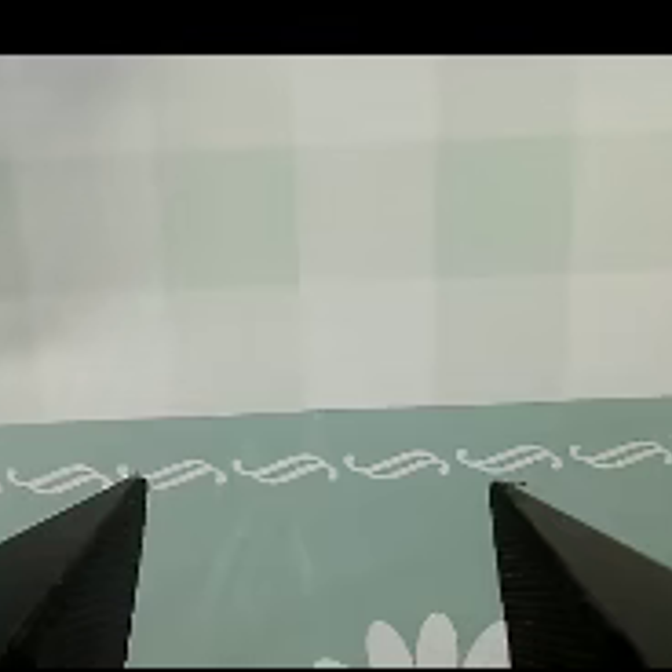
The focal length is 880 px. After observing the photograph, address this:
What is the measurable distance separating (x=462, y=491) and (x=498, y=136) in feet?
0.342

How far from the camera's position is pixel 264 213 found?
0.246 meters

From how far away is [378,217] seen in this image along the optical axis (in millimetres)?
247

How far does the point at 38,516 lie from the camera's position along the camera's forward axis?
0.264m

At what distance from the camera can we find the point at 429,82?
239mm

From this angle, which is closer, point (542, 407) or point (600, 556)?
point (600, 556)

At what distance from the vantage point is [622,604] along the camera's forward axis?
0.270 ft

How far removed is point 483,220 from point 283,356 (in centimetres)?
6.9

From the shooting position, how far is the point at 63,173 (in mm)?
243

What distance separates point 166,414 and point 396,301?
0.076 meters

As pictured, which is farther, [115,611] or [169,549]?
[169,549]

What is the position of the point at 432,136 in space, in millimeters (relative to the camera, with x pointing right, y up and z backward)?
(26, 54, -242)

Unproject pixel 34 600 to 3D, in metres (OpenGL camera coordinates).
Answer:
(-0.028, -0.025, -0.081)

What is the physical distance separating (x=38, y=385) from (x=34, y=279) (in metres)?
0.031

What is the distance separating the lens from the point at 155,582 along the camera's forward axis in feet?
0.885

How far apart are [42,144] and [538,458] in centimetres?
16.8

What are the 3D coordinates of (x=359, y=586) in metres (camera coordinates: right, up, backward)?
(0.007, -0.078, -0.271)

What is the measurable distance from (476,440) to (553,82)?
10.3 cm

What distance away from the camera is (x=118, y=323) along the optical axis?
0.829 feet

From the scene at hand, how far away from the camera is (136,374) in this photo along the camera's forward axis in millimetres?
256
